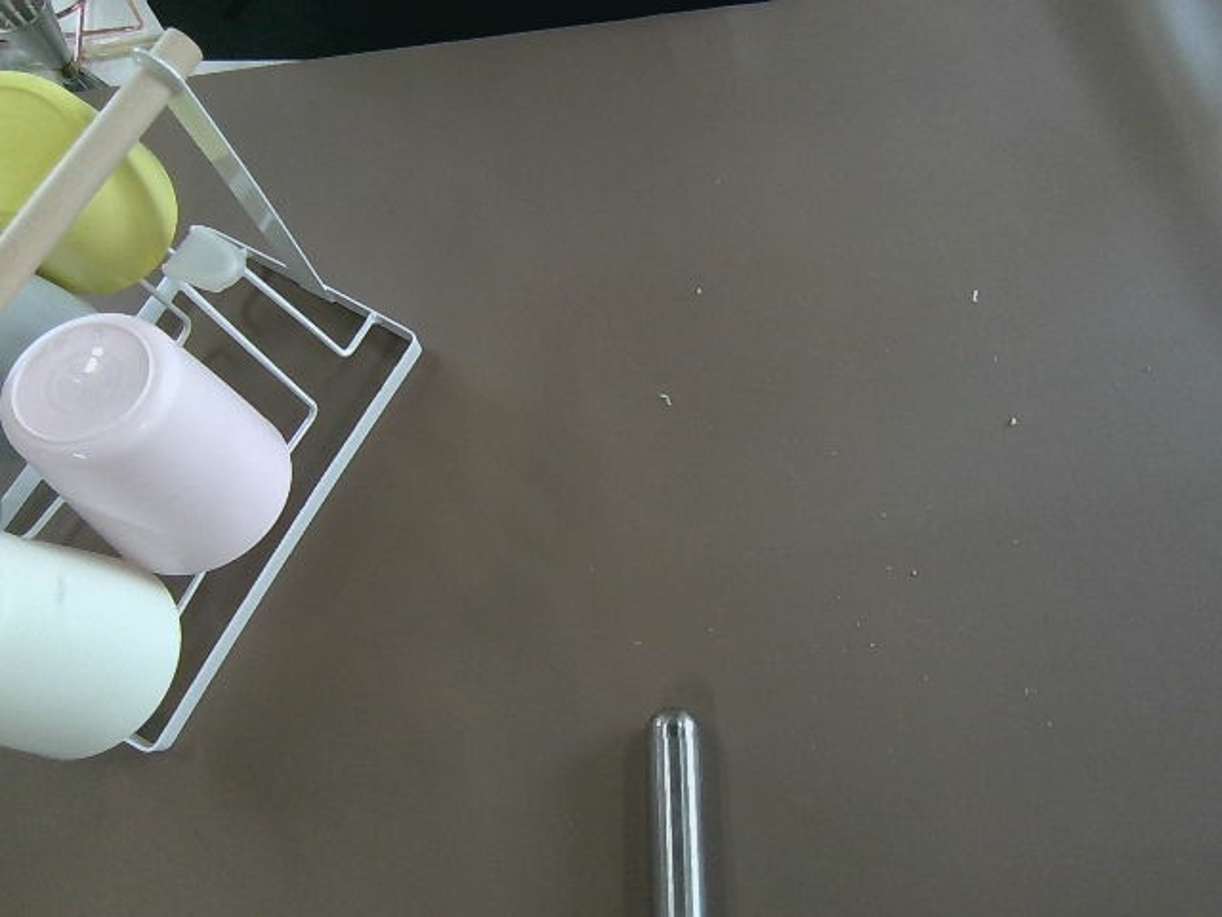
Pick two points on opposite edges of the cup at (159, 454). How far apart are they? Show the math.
Actual size ≈ 9.9 cm
Endpoints: (36, 343), (255, 542)
Size in the image = √((255 − 36)² + (542 − 343)²) = 296 px
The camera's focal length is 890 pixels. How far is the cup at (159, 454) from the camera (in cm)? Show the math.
Distance = focal length × actual size ÷ size in the image = 890 × 9.9 ÷ 296 = 29.8 cm
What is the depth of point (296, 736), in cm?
40.4
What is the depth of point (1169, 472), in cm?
44.7
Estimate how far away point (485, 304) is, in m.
0.464
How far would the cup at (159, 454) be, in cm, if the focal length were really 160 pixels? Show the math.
Distance = focal length × actual size ÷ size in the image = 160 × 9.9 ÷ 296 = 5.4 cm
